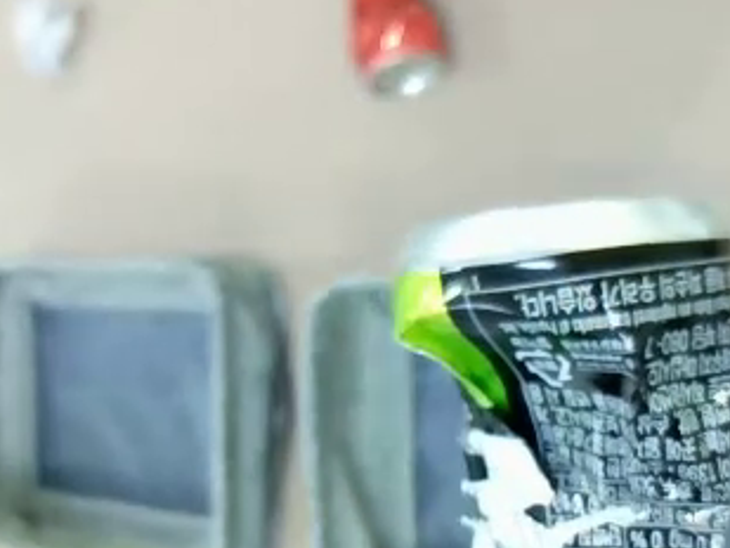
Q1. Which has more distance from the camera: the dark can @ (589, 530) or the spot at pixel (315, 277)?
A1. Between the spot at pixel (315, 277) and the dark can @ (589, 530), the greater distance from the camera belongs to the spot at pixel (315, 277).

Q2. Need the closer of the spot at pixel (579, 449) and the spot at pixel (29, 175) to the camera.
A2. Checking the spot at pixel (579, 449) against the spot at pixel (29, 175), the one with less depth is the spot at pixel (579, 449).

Q3. Please tell me the depth of the spot at pixel (109, 98) as seen from the camera.
A3. Measured from the camera, the spot at pixel (109, 98) is 68.1cm away.

